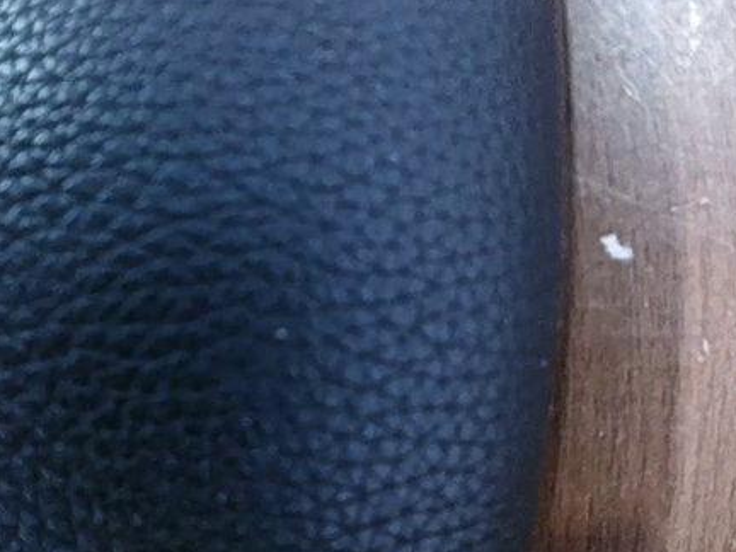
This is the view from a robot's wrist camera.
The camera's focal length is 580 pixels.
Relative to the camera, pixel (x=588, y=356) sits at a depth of 8.0 cm.
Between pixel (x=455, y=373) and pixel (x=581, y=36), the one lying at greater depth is pixel (x=581, y=36).
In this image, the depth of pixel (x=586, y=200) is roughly 8.1 cm.
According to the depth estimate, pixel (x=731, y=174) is 7.1 cm from the camera.
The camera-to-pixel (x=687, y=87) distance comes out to 7.5 cm.
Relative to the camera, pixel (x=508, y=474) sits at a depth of 6.3 cm.
